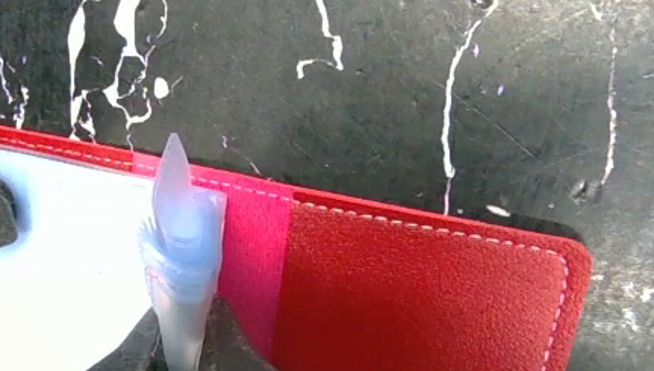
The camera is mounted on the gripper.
**Question:** Is the surface at (397, 223) more in the foreground than the credit cards at (49, 289)?
**Answer:** yes

**Question:** Need to know the nearer one: the open card holder at (427, 306) or the surface at (76, 236).
**Answer:** the open card holder at (427, 306)

**Question:** Tell me the distance between the credit cards at (49, 289) and the open card holder at (427, 306). Report lengths in meters.
**Answer:** 0.097 meters

**Question:** Would you say the surface at (205, 164) lies more than 0.081 meters from where the camera is?
**Answer:** yes

**Question:** depth from camera for the surface at (96, 187)
Report lengths in meters.
**Answer:** 0.158 meters

